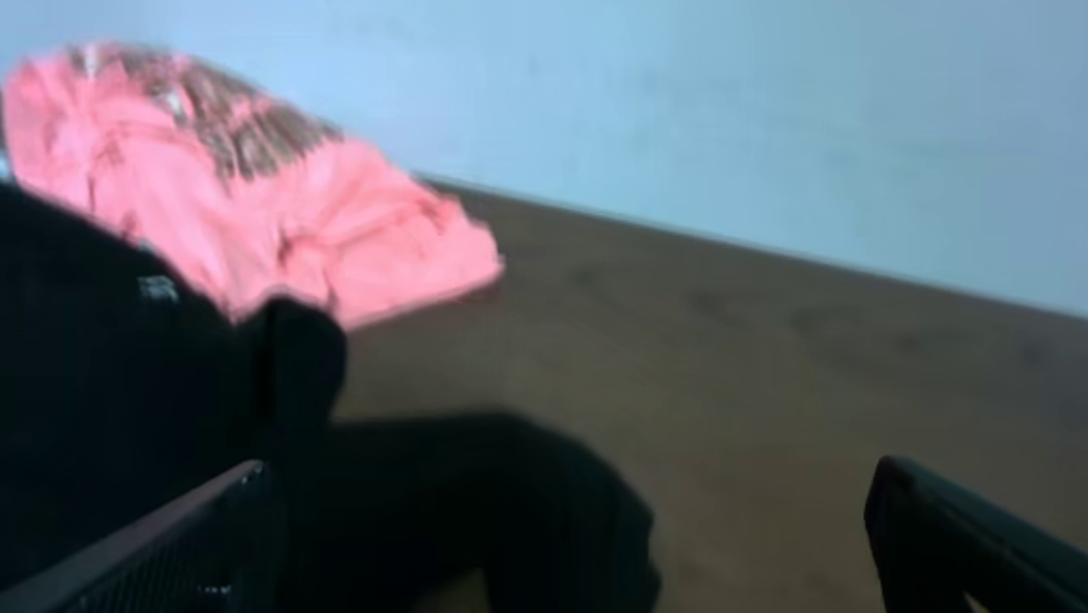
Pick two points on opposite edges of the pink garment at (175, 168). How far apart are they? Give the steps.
Real size: about 37.5 cm
Edge pixels: (6, 84), (440, 299)
Size in the image = sqrt((440 - 6)^2 + (299 - 84)^2) = 484 px
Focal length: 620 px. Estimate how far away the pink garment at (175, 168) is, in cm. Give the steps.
Distance = focal length * real size / size in the image = 620 * 37.5 / 484 = 48.0 cm
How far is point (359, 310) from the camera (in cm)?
45.3
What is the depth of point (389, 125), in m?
0.574
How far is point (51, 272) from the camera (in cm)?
36.0
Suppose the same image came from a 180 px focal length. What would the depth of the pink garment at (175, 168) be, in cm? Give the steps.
Distance = focal length * real size / size in the image = 180 * 37.5 / 484 = 13.9 cm
